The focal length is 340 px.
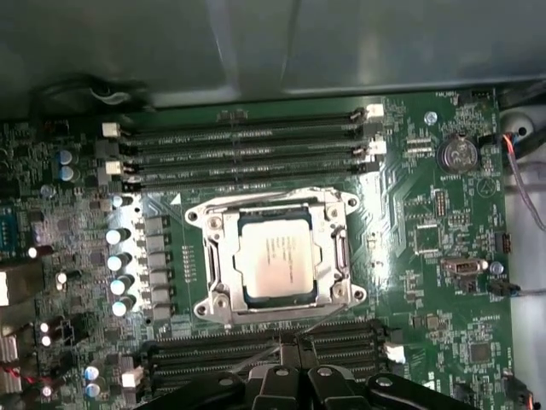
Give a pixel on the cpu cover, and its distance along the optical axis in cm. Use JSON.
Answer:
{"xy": [334, 213], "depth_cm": 19.6}

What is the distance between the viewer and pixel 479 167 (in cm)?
20.6

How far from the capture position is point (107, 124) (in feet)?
0.576

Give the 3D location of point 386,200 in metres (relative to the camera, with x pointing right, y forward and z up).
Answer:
(0.068, 0.203, 0.006)

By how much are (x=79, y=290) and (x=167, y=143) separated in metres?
0.100

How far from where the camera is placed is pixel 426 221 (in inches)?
8.06

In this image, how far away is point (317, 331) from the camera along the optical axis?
0.200m

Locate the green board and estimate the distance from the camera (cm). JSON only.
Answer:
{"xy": [427, 239], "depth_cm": 20.5}

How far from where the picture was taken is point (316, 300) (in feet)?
0.644

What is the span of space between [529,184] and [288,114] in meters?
0.170

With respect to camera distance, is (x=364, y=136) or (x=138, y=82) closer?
(x=138, y=82)

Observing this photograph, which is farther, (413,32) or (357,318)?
(357,318)

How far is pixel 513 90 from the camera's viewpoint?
0.195 m

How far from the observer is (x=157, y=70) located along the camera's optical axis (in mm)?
153

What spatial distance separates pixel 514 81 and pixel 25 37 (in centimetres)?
24.4

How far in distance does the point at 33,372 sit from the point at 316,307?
167mm

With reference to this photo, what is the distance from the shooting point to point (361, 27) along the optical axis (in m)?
0.123

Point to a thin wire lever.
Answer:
(320, 322)

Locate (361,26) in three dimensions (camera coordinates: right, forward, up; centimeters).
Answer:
(3.3, 12.2, 6.7)
